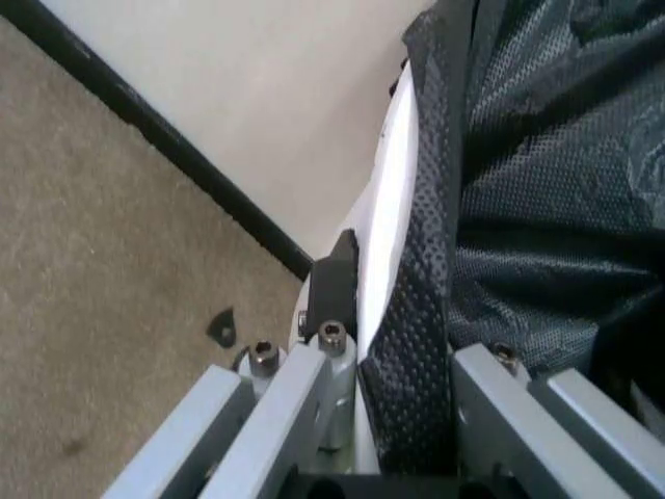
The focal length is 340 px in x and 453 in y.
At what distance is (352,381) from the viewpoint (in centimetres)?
9.3

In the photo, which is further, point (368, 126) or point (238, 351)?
point (238, 351)

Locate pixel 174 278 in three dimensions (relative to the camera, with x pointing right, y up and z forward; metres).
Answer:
(-0.226, -0.027, 0.485)

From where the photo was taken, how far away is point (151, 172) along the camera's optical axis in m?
0.495

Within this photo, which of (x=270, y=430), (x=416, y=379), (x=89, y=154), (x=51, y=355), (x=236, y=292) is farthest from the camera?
(x=236, y=292)

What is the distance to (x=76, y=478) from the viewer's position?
0.361 meters

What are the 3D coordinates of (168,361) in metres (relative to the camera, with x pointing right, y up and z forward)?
(-0.220, -0.110, 0.455)

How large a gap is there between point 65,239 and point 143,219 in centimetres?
9.3

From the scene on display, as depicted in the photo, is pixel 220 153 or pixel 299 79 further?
pixel 220 153

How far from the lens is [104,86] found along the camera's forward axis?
1.480 ft

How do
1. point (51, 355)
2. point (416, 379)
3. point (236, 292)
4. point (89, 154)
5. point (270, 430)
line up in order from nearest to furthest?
point (270, 430)
point (416, 379)
point (51, 355)
point (89, 154)
point (236, 292)

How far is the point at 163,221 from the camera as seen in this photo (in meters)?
0.491

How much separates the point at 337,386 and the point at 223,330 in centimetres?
46.3

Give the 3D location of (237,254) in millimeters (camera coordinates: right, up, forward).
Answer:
(-155, -1, 563)

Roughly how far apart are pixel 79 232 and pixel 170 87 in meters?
0.179

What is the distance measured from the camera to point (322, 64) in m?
0.371

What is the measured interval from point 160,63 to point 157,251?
0.619 ft

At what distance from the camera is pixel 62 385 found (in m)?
0.373

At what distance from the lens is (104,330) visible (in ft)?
1.353

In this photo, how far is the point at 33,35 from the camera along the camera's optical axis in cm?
42.1

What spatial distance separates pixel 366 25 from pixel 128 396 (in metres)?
0.425

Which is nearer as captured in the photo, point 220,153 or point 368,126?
point 368,126

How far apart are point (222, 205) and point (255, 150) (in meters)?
0.121
